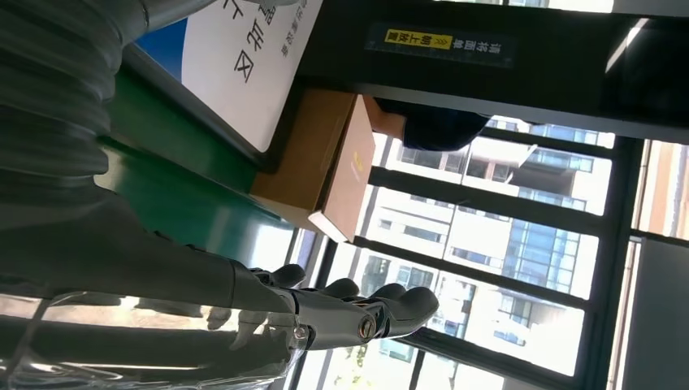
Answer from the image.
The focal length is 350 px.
Prompt: How much distance separates the camera from the spot at pixel (x=377, y=115)? Reply in plain English.
Response: About 4ft from the camera.

Prompt: How far is the spot at pixel (x=392, y=208) from where the picture was taken? Reply in plain English.
Response: 8ft.

Prompt: Find the depth of the spot at pixel (x=629, y=334). Reply in plain English.
Response: It's 6ft away.

Prompt: Distance from the spot at pixel (x=608, y=233) to the spot at pixel (x=438, y=133)? Reply in plain English.
Response: Approximately 6ft.

Prompt: depth from camera for the spot at pixel (x=664, y=173)
Reply in plain English.
Response: The camera is 7ft from the spot at pixel (x=664, y=173).

Prompt: Checking: how far is the spot at pixel (x=438, y=133) from my camera right now? Reply in plain English.
Response: About 4ft from the camera.

